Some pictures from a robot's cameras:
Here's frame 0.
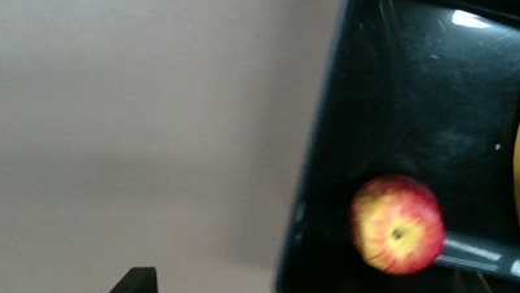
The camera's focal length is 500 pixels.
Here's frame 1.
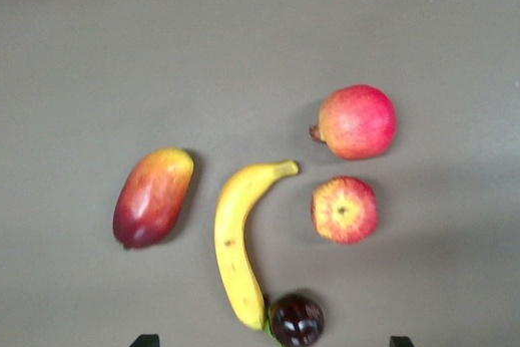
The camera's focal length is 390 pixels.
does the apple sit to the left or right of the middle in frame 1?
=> right
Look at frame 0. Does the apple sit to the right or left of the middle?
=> right
